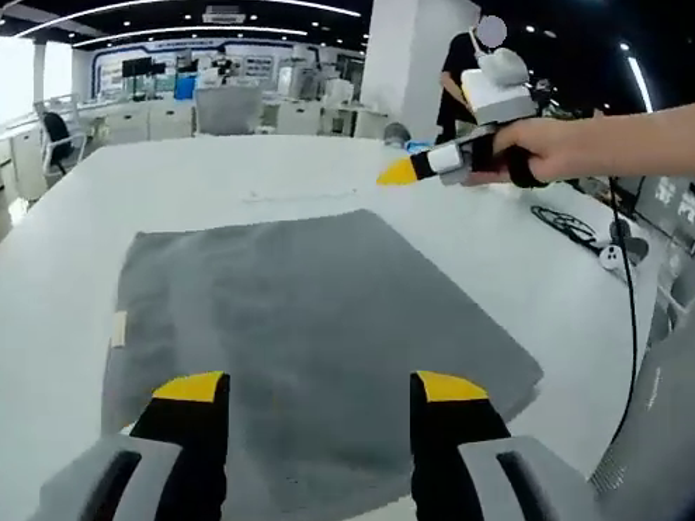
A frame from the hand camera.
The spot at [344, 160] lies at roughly 0.79 meters from the camera.
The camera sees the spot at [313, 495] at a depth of 0.14 meters.
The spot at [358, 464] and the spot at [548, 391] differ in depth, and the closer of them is the spot at [358, 464].
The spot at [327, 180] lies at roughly 0.62 meters from the camera.
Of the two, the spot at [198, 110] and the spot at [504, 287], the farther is the spot at [198, 110].
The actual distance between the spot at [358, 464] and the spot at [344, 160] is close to 0.75 meters.
